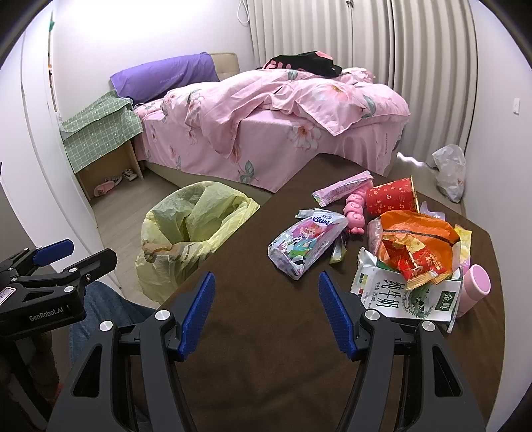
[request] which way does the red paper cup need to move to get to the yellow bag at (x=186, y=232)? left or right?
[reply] Left
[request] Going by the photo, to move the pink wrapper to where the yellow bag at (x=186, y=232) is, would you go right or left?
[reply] Left
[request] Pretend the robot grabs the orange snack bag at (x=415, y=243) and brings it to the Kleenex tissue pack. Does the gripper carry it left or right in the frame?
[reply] Left
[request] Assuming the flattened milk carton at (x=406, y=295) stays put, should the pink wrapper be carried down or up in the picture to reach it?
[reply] Down
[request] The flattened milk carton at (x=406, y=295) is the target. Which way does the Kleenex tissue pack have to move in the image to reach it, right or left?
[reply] Right
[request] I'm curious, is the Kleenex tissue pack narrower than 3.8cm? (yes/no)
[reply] No
